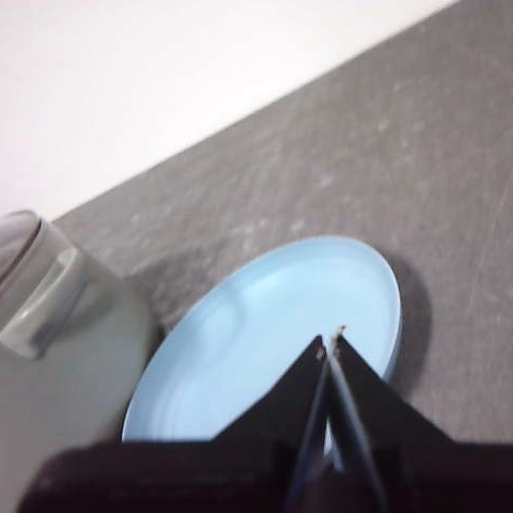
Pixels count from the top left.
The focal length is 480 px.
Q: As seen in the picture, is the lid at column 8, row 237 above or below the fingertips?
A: above
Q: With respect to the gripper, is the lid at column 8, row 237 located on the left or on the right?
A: left
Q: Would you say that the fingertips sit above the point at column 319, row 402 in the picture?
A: yes
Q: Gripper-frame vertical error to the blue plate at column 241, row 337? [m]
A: 0.114 m down
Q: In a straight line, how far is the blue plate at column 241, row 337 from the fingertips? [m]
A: ~0.237 m
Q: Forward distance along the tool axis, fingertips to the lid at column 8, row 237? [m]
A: ~0.258 m
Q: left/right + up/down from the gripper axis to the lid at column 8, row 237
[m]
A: 0.261 m left, 0.057 m down
